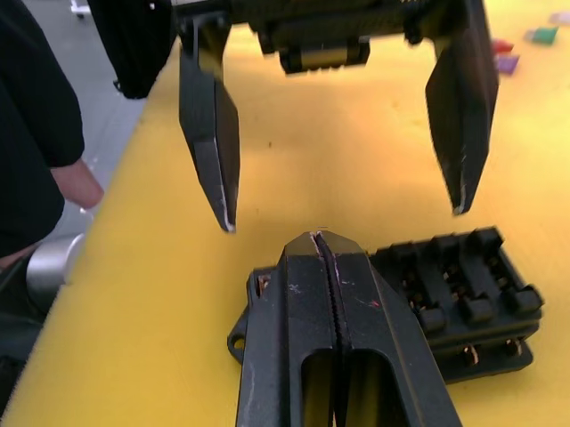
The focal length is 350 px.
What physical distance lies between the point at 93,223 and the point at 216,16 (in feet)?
0.384

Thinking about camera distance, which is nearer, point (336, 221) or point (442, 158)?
point (442, 158)

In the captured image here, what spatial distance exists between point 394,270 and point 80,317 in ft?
0.418

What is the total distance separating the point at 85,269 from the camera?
157 mm

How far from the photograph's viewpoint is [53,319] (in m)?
0.143

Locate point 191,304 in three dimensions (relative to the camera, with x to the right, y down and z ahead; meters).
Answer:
(-0.039, 0.037, 0.141)

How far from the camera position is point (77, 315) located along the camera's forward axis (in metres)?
0.143

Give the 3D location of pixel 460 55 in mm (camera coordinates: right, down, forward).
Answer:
(55, -51, 112)

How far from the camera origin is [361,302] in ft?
0.215

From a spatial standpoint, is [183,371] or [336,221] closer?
[183,371]

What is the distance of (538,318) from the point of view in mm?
110

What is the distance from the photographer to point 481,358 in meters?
0.116

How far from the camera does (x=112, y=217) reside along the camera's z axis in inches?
6.88

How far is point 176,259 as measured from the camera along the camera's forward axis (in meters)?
0.156

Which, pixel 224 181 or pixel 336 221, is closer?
pixel 224 181

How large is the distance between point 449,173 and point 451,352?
0.060 metres

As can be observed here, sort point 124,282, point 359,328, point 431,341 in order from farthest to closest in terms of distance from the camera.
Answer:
point 124,282 → point 431,341 → point 359,328

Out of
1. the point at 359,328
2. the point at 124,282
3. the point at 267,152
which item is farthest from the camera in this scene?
the point at 267,152

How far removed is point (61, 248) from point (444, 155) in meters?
0.328

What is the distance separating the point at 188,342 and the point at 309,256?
0.080 meters

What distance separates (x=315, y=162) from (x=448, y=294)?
0.097 m

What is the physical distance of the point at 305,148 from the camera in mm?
195

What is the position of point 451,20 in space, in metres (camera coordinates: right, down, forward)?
(0.055, -0.065, 0.118)
